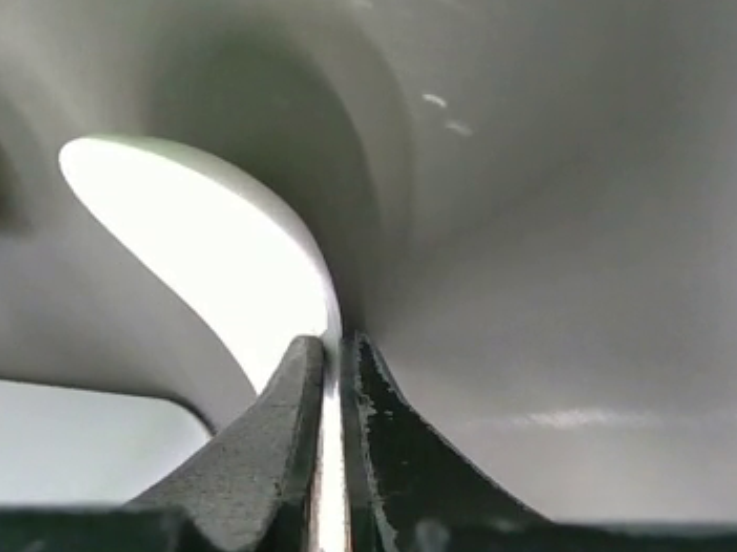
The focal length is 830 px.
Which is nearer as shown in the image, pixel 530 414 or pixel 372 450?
pixel 372 450

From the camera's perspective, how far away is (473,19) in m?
0.107

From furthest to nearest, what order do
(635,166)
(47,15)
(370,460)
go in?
(47,15) > (635,166) > (370,460)

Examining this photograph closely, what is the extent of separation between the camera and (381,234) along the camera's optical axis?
136 millimetres

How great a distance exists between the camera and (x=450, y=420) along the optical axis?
155mm

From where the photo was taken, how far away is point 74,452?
18.5 cm

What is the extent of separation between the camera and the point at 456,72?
0.369 feet

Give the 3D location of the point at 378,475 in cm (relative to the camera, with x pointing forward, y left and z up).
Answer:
(8.4, -0.1, -2.0)

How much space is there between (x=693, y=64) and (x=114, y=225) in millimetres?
106

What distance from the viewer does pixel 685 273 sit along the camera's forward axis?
116 millimetres

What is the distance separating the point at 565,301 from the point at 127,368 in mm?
110

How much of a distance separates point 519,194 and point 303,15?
0.041 meters

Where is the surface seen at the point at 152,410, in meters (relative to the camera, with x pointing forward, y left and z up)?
(0.189, 0.049, -0.031)

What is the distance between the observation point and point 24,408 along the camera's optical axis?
206 mm

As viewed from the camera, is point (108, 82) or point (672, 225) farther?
point (108, 82)

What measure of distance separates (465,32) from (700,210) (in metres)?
0.039

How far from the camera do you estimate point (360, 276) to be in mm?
143

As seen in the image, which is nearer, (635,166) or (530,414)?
(635,166)

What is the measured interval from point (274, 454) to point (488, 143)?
2.14 inches

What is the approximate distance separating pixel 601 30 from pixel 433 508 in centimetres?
6.2

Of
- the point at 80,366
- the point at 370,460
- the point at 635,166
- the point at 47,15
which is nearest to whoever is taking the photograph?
the point at 370,460

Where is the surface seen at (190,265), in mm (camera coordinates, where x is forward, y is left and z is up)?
(154, 33, 2)

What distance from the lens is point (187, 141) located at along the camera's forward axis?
142 mm
